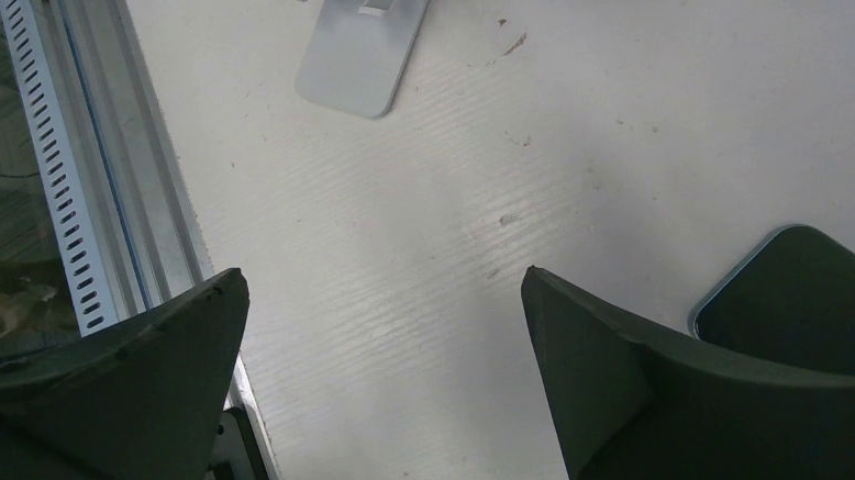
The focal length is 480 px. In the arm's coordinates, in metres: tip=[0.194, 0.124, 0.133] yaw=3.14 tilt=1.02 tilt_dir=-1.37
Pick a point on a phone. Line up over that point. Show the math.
Phone: at (775, 314)
Spot straight below the gripper: (459, 277)
Gap right in the image ≈ 0.147 m
Gap up in the image ≈ -0.018 m
Image right, in the arm's axes = (cos(yaw), sin(yaw)) = (cos(3.14), sin(3.14)) = (-1.000, 0.002)
Image up, in the arm's axes = (-sin(yaw), cos(yaw)) = (-0.002, -1.000)
Move = gap right × image right + gap up × image up = 0.147 × (-1.000, 0.002) + (-0.018) × (-0.002, -1.000) = (-0.147, 0.018) m
New position = tip + move = (0.194, 0.124) + (-0.147, 0.018) = (0.047, 0.142) m
Distance to move = √((-0.147)² + 0.018²) = 0.148 m
Lined up before moving (within 0.02 m)? 0.148 ≥ 0.02, so no
